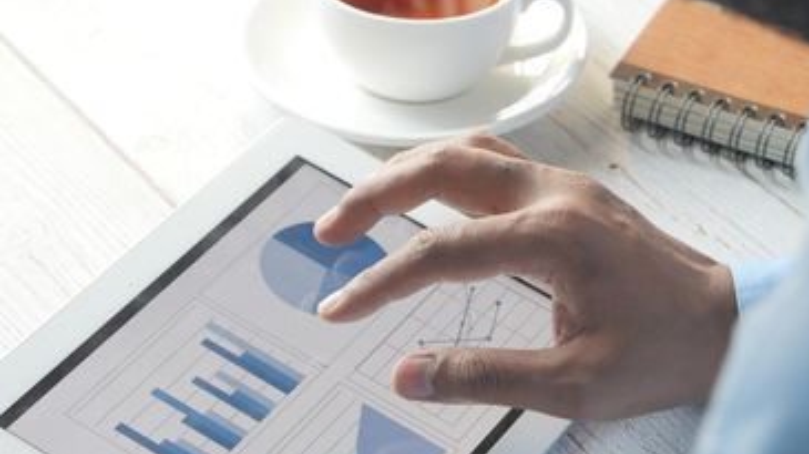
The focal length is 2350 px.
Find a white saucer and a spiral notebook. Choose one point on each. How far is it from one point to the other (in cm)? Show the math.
White saucer: at (384, 120), depth ~ 102.3 cm
Spiral notebook: at (719, 83), depth ~ 103.7 cm
Gap in the image plane ~ 14.7 cm
Depth gap = 103.7 - 102.3 = 1.4 cm
Straight-line distance = sqrt(gap in the image plane**2 + depth gap**2) = sqrt(14.7**2 + 1.4**2) = 14.8 cm
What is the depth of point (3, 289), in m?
0.953
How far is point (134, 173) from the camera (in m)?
1.001
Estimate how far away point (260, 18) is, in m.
1.060
